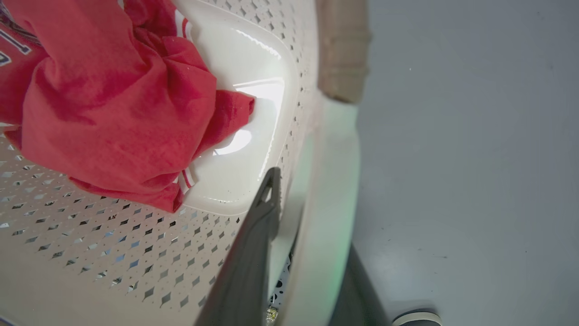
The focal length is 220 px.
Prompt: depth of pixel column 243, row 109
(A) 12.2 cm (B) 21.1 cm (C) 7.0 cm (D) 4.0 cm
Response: B

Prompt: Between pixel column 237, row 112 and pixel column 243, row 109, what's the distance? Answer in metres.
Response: 0.007 m

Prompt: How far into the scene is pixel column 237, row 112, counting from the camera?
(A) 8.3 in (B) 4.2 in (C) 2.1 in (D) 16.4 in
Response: A

